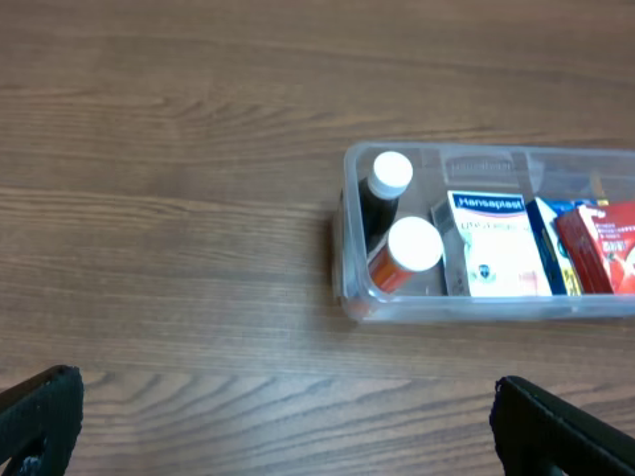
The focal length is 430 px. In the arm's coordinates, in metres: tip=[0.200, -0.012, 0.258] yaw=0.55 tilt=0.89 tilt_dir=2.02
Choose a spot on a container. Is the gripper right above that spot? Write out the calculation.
Container: pixel (523, 156)
Going straight down, the gripper lands at: (239, 422)
Offset right in the picture ≈ 0.221 m
Offset up in the picture ≈ 0.204 m
Picture right, in the arm's axes = (cos(yaw), sin(yaw)) = (cos(0.55), sin(0.55)) = (0.853, 0.523)
Picture up, in the arm's axes = (-sin(yaw), cos(yaw)) = (-0.523, 0.853)
Move = offset right · picture right + offset up · picture up = 0.221 · (0.853, 0.523) + 0.204 · (-0.523, 0.853) = (0.082, 0.290) m
New position = tip + move = (0.200, -0.012) + (0.082, 0.290) = (0.282, 0.278) m
Length of the move = √(0.082² + 0.290²) = 0.301 m
Lined up (within 0.02 m)? 0.301 ≥ 0.02, so no
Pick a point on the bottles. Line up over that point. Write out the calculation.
Bottles: pixel (414, 245)
Going straight down, the gripper lands at: (239, 422)
Offset right in the picture ≈ 0.096 m
Offset up in the picture ≈ 0.097 m
Picture right, in the arm's axes = (cos(yaw), sin(yaw)) = (cos(0.55), sin(0.55)) = (0.853, 0.523)
Picture up, in the arm's axes = (-sin(yaw), cos(yaw)) = (-0.523, 0.853)
Move = offset right · picture right + offset up · picture up = 0.096 · (0.853, 0.523) + 0.097 · (-0.523, 0.853) = (0.031, 0.133) m
New position = tip + move = (0.200, -0.012) + (0.031, 0.133) = (0.231, 0.121) m
Length of the move = √(0.031² + 0.133²) = 0.137 m
Lined up before moving (within 0.02 m)? 0.137 ≥ 0.02, so no
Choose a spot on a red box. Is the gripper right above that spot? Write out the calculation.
Red box: pixel (615, 249)
Going straight down, the gripper lands at: (239, 422)
Offset right in the picture ≈ 0.311 m
Offset up in the picture ≈ 0.138 m
Picture right, in the arm's axes = (cos(yaw), sin(yaw)) = (cos(0.55), sin(0.55)) = (0.853, 0.523)
Picture up, in the arm's axes = (-sin(yaw), cos(yaw)) = (-0.523, 0.853)
Move = offset right · picture right + offset up · picture up = 0.311 · (0.853, 0.523) + 0.138 · (-0.523, 0.853) = (0.193, 0.280) m
New position = tip + move = (0.200, -0.012) + (0.193, 0.280) = (0.393, 0.268) m
Length of the move = √(0.193² + 0.280²) = 0.340 m
Lined up (within 0.02 m)? 0.340 ≥ 0.02, so no
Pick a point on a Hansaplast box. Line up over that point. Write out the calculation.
Hansaplast box: pixel (484, 241)
Going straight down, the gripper lands at: (239, 422)
Offset right in the picture ≈ 0.204 m
Offset up in the picture ≈ 0.148 m
Picture right, in the arm's axes = (cos(yaw), sin(yaw)) = (cos(0.55), sin(0.55)) = (0.853, 0.523)
Picture up, in the arm's axes = (-sin(yaw), cos(yaw)) = (-0.523, 0.853)
Move = offset right · picture right + offset up · picture up = 0.204 · (0.853, 0.523) + 0.148 · (-0.523, 0.853) = (0.097, 0.233) m
New position = tip + move = (0.200, -0.012) + (0.097, 0.233) = (0.297, 0.221) m
Length of the move = √(0.097² + 0.233²) = 0.252 m
Lined up before moving (within 0.02 m)? 0.252 ≥ 0.02, so no
